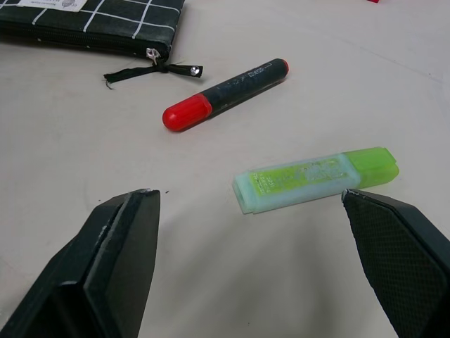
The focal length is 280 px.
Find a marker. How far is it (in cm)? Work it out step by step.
Location: (209, 102)
Edge pixels: (221, 83), (230, 105)
Apparent size = √((230 - 221)² + (105 - 83)²) = 24 px
True size ≈ 1.8 cm
Depth = focal length · true size / apparent size = 280 · 1.8 / 24 = 21.0 cm
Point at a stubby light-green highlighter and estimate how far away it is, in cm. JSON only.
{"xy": [275, 186], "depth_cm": 16.9}
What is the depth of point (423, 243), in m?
0.063
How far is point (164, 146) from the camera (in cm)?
18.4
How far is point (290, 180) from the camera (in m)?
0.172
